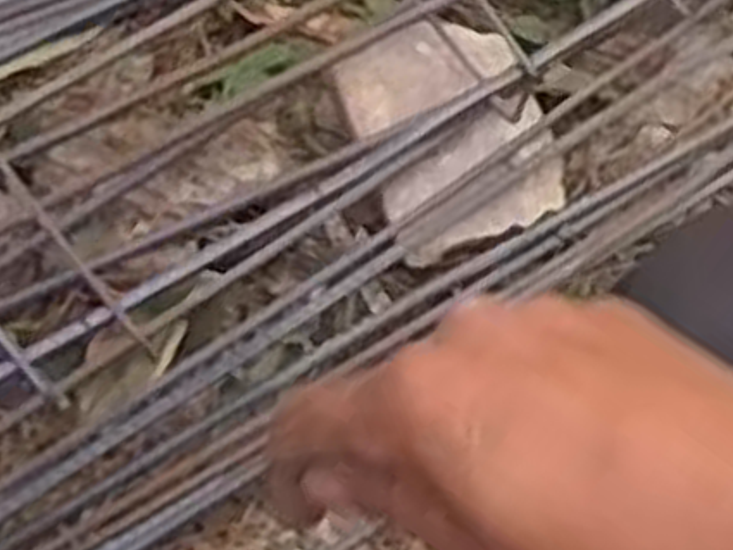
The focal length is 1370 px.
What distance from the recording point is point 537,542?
313mm

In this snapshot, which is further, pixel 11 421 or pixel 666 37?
pixel 666 37

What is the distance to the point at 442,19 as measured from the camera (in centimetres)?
100.1

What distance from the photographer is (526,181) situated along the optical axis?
3.140ft

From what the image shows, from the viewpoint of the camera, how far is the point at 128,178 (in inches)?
36.33

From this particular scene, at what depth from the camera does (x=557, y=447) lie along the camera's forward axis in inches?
12.33

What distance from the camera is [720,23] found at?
1.006 metres

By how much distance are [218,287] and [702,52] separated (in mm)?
402

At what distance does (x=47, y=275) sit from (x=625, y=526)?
2.204 ft

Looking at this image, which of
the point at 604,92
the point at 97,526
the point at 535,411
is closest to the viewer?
the point at 535,411

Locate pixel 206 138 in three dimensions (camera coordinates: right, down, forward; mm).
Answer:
(-111, -94, 952)

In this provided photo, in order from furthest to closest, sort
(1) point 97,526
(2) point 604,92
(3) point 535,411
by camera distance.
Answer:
(2) point 604,92, (1) point 97,526, (3) point 535,411

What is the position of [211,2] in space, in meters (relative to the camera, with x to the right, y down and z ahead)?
(-0.114, -0.200, 1.013)

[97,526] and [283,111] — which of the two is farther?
[283,111]

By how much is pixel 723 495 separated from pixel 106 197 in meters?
0.680

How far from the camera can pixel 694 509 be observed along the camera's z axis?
0.979 ft

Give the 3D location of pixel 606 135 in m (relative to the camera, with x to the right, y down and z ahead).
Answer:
(0.180, -0.105, 1.022)

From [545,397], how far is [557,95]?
0.711m

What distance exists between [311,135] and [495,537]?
71.6 centimetres

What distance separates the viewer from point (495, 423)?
31.8 cm

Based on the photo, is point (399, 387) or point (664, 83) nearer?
point (399, 387)

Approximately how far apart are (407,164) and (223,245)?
0.139m

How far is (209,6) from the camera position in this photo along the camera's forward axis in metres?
1.013
